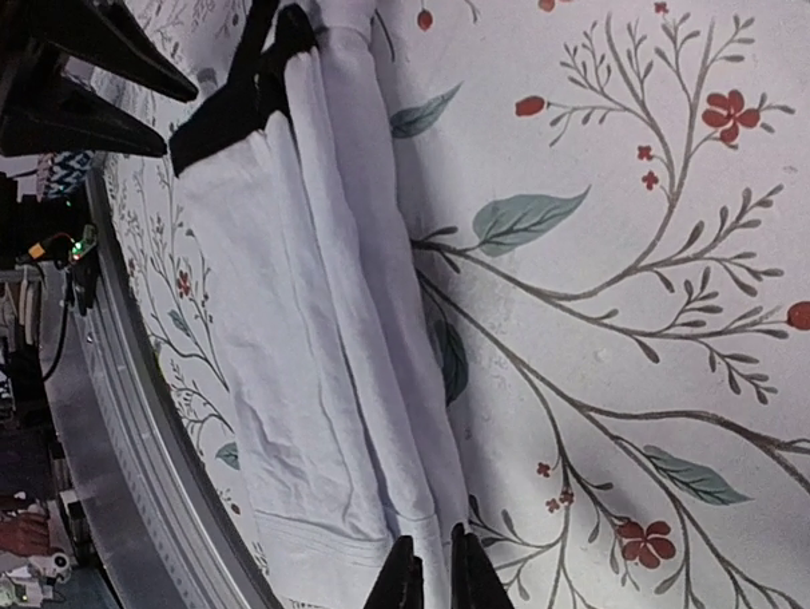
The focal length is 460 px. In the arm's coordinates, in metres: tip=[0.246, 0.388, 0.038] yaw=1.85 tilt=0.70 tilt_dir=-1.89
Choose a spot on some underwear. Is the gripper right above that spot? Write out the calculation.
Underwear: pixel (308, 335)
Going straight down, the gripper lands at: (502, 497)
Offset right in the image ≈ -0.049 m
Offset up in the image ≈ 0.046 m
Image right, in the arm's axes = (cos(yaw), sin(yaw)) = (cos(1.85), sin(1.85)) = (-0.276, 0.961)
Image up, in the arm's axes = (-sin(yaw), cos(yaw)) = (-0.961, -0.276)
Move = offset right × image right + offset up × image up = -0.049 × (-0.276, 0.961) + 0.046 × (-0.961, -0.276) = (-0.031, -0.060) m
Target = tip + move = (0.246, 0.388) + (-0.031, -0.060) = (0.215, 0.328) m
Length of the move = √((-0.031)² + (-0.060)²) = 0.068 m
Lined up (within 0.02 m)? 0.068 ≥ 0.02, so no
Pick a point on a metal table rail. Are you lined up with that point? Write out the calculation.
Metal table rail: pixel (147, 442)
Going straight down, the gripper lands at: (502, 497)
Offset right in the image ≈ -0.276 m
Offset up in the image ≈ -0.046 m (measured parallel to the ground, though from here the point appears above the landing spot)
Image right, in the arm's axes = (cos(yaw), sin(yaw)) = (cos(1.85), sin(1.85)) = (-0.276, 0.961)
Image up, in the arm's axes = (-sin(yaw), cos(yaw)) = (-0.961, -0.276)
Move = offset right × image right + offset up × image up = -0.276 × (-0.276, 0.961) + (-0.046) × (-0.961, -0.276) = (0.120, -0.253) m
Target = tip + move = (0.246, 0.388) + (0.120, -0.253) = (0.366, 0.135) m
Length of the move = √(0.120² + (-0.253)²) = 0.280 m
Lined up (within 0.02 m)? 0.280 ≥ 0.02, so no
